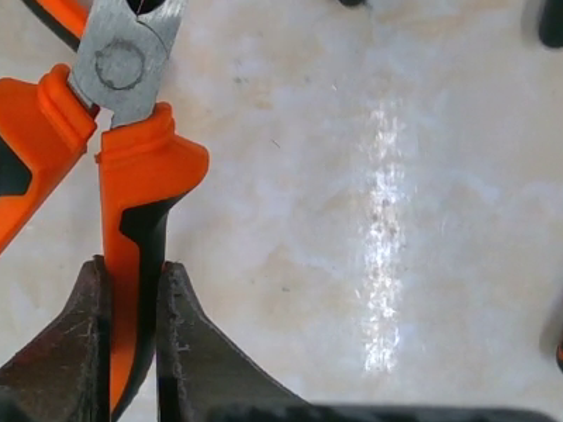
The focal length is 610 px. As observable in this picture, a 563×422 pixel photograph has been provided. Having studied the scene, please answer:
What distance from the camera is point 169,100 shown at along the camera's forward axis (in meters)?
0.23

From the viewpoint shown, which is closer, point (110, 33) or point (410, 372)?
point (110, 33)

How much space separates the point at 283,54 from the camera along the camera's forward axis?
22.7 centimetres

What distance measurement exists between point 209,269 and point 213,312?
1.8 cm

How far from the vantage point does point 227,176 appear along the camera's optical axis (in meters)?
0.23

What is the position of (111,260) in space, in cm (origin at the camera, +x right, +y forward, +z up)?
(-3.4, 11.8, -1.0)

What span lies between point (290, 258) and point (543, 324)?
9.6 centimetres

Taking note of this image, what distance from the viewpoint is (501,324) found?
0.25m

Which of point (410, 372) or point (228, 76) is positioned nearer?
point (228, 76)

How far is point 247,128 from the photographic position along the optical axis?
231mm

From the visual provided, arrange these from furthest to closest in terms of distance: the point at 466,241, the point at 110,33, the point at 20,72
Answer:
the point at 466,241, the point at 20,72, the point at 110,33

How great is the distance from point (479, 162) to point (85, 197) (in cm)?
14.8

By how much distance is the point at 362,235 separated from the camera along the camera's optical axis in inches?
9.50

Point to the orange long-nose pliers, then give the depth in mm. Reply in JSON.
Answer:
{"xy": [130, 128], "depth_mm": 109}

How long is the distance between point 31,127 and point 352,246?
0.509 ft

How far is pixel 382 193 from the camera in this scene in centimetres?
23.9

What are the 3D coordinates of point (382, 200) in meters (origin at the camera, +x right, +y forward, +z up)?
(0.036, 0.239, 0.004)

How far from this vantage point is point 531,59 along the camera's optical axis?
0.23 metres
